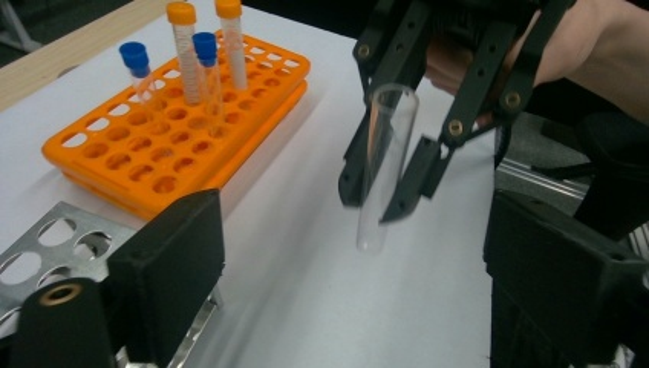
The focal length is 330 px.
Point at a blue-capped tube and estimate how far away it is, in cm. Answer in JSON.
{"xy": [205, 48], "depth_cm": 23.0}
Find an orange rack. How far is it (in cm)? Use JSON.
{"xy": [143, 161], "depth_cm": 25.8}
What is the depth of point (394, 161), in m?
0.128
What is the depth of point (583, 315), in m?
0.065
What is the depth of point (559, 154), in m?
1.451
